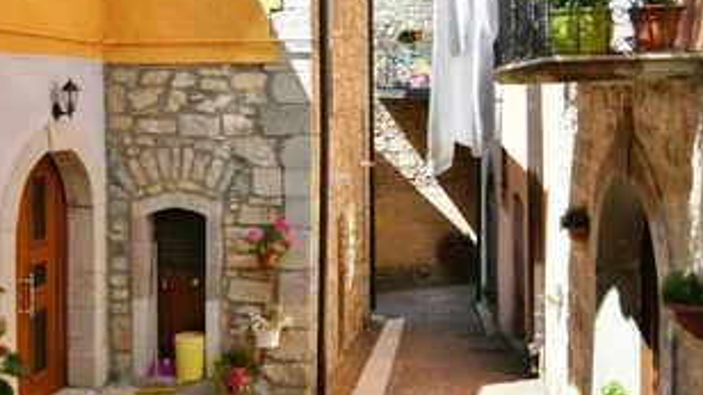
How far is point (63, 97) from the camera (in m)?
7.816
